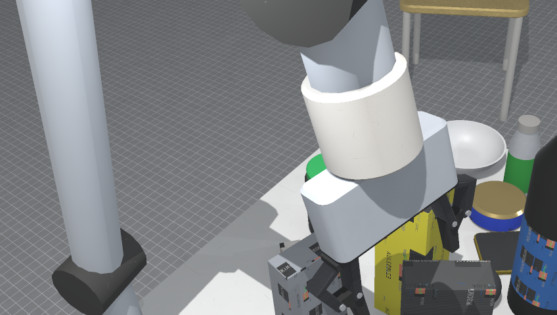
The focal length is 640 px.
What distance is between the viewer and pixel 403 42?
237.4cm

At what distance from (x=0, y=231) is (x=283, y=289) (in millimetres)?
1766

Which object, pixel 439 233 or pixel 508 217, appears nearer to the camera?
pixel 439 233

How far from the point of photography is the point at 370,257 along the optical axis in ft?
3.072

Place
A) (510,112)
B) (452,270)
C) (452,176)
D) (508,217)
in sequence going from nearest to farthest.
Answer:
(452,176) < (452,270) < (508,217) < (510,112)

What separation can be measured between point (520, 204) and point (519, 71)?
76.68 inches

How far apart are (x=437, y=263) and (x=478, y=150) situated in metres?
0.463

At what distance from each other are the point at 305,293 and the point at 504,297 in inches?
11.55

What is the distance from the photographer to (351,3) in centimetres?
31.7

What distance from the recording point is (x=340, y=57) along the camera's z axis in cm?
35.6

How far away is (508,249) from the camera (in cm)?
91.5

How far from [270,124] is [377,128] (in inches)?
86.97

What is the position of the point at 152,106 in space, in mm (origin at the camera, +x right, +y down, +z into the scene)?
(-540, -219, 2760)

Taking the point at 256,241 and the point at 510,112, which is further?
the point at 510,112

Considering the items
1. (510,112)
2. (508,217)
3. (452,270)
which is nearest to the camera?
(452,270)

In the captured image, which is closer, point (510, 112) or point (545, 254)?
point (545, 254)

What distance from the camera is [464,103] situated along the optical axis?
2.573 m

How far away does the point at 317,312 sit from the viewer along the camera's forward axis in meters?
0.785

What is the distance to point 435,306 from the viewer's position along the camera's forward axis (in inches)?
26.73

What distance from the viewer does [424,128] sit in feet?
1.396

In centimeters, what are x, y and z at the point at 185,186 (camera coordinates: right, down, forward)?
(-33.5, 10.3, 232.0)

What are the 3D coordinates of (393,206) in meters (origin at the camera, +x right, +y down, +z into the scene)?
(0.076, 0.032, 0.423)

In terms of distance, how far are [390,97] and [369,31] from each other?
1.59 inches
